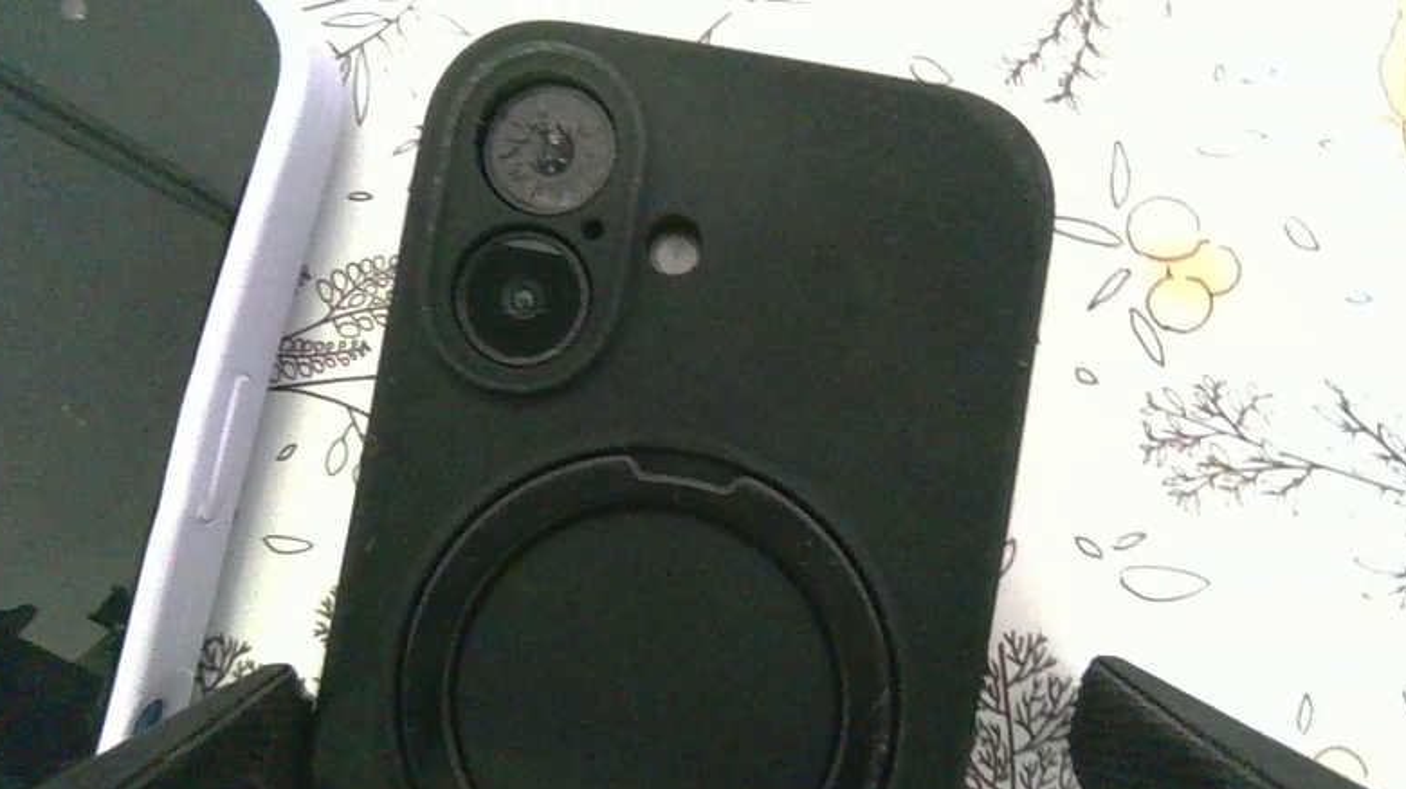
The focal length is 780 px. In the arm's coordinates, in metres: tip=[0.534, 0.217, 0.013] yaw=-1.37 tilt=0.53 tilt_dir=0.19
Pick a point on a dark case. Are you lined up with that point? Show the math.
Dark case: pixel (678, 539)
Where the gripper would land: (700, 714)
Gap right in the image ≈ -0.002 m
Gap up in the image ≈ 0.022 m
Image right, in the arm's axes = (cos(yaw), sin(yaw)) = (cos(-1.37), sin(-1.37)) = (0.199, -0.980)
Image up, in the arm's axes = (-sin(yaw), cos(yaw)) = (0.980, 0.199)
Move = gap right × image right + gap up × image up = -0.002 × (0.199, -0.980) + 0.022 × (0.980, 0.199) = (0.021, 0.006) m
Target = tip + move = (0.534, 0.217) + (0.021, 0.006) = (0.555, 0.223) m
Distance to move = √(0.021² + 0.006²) = 0.022 m
Lined up (within 0.02 m)? 0.022 ≥ 0.02, so no
